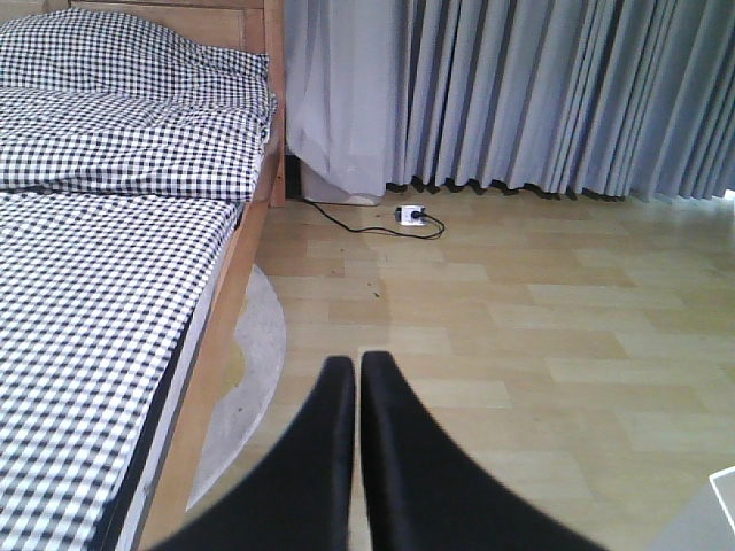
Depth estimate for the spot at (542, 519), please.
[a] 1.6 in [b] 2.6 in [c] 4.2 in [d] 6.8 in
[b] 2.6 in
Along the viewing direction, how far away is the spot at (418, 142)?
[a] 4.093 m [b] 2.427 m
[b] 2.427 m
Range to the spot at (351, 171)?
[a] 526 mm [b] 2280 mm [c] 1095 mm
[b] 2280 mm
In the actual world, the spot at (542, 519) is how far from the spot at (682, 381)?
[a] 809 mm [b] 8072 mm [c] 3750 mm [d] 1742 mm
[d] 1742 mm
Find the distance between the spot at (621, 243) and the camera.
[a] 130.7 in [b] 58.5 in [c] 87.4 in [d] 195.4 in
[c] 87.4 in
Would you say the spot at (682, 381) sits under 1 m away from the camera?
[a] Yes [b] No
[b] No
